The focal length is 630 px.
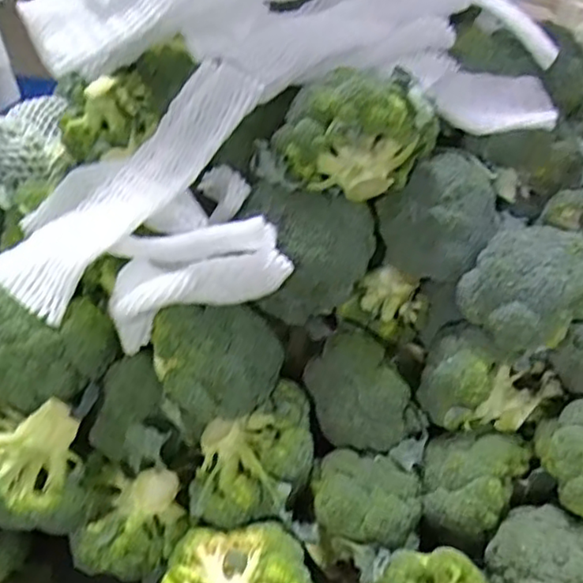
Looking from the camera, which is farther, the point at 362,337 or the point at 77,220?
the point at 362,337

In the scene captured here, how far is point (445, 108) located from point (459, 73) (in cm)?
3.6

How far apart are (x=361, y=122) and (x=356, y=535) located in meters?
0.331

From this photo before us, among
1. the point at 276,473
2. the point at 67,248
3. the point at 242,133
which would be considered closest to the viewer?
the point at 67,248

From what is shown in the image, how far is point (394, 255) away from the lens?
57.1cm

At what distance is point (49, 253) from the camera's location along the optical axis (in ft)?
1.554

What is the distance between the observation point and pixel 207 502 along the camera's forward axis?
20.95 inches

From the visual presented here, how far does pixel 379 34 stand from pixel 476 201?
0.599 ft

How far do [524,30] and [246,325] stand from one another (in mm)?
377

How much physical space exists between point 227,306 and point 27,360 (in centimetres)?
17.8

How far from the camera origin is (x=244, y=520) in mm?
530

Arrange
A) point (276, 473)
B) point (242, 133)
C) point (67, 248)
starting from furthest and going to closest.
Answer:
point (242, 133) → point (276, 473) → point (67, 248)

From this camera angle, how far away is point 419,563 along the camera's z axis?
1.591ft

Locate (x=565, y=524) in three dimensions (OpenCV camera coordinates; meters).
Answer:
(0.216, 0.184, 0.485)

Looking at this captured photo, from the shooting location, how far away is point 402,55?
57.4 centimetres

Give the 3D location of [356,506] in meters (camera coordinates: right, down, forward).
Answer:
(0.054, 0.176, 0.510)

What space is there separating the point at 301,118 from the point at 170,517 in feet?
1.164

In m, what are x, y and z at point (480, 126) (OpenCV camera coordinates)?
(0.181, -0.157, 0.597)

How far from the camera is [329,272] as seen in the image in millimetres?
521

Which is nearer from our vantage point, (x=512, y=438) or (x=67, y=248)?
(x=67, y=248)

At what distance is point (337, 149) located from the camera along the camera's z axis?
0.511 m

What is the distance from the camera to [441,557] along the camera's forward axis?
48.4 centimetres

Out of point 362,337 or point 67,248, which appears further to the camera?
point 362,337
